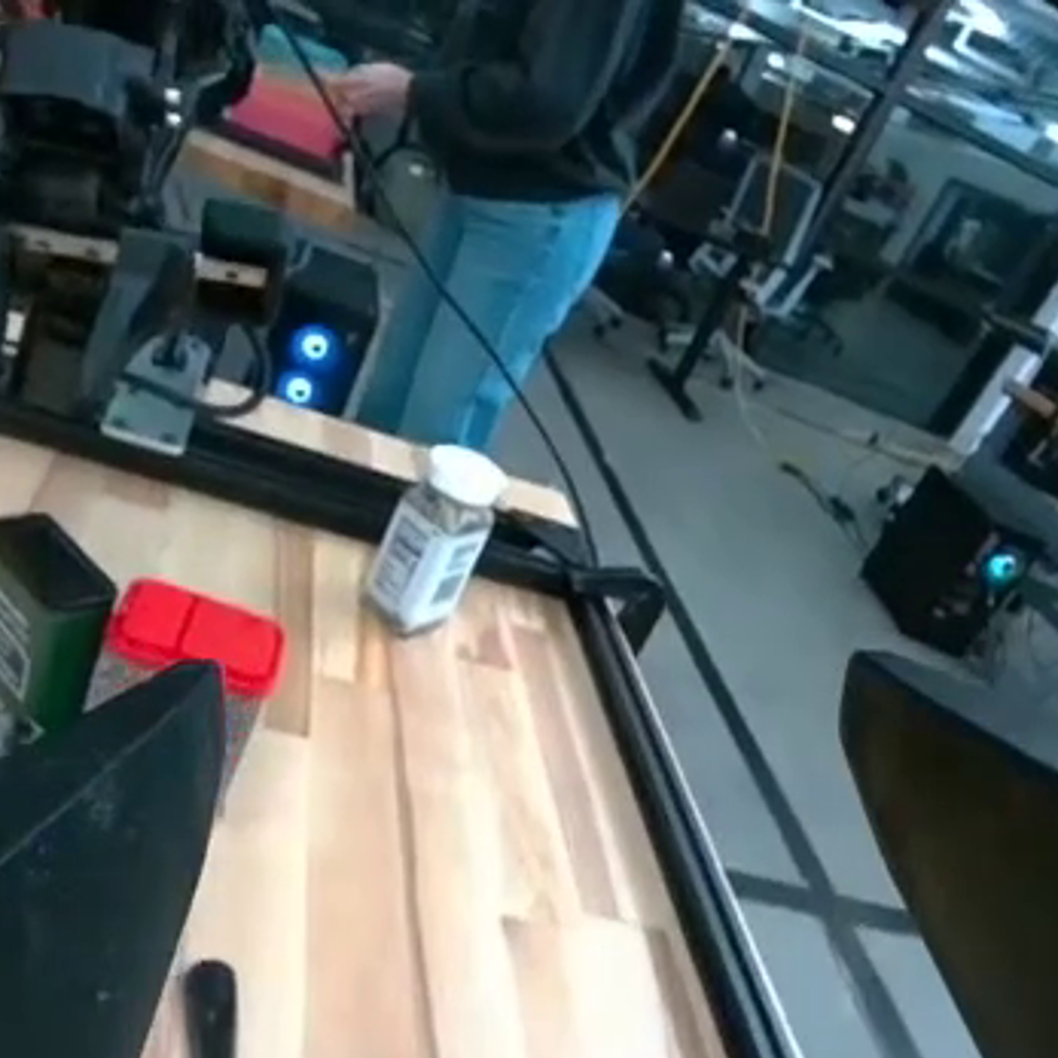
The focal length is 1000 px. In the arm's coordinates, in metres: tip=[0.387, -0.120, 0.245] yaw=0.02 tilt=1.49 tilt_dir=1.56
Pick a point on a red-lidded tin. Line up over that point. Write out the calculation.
Red-lidded tin: pixel (175, 626)
Going straight down, the gripper lands: below the picture
Offset right in the picture ≈ -0.067 m
Offset up in the picture ≈ 0.238 m
Picture right, in the arm's axes = (cos(yaw), sin(yaw)) = (cos(0.02), sin(0.02)) = (1.000, 0.020)
Picture up, in the arm's axes = (-sin(yaw), cos(yaw)) = (-0.020, 1.000)
Move = offset right × picture right + offset up × picture up = -0.067 × (1.000, 0.020) + 0.238 × (-0.020, 1.000) = (-0.072, 0.237) m
Goal = tip + move = (0.387, -0.120) + (-0.072, 0.237) = (0.315, 0.117) m
Length of the move = √((-0.072)² + 0.237²) = 0.248 m
Lined up before the move (within 0.02 m)? 0.248 ≥ 0.02, so no
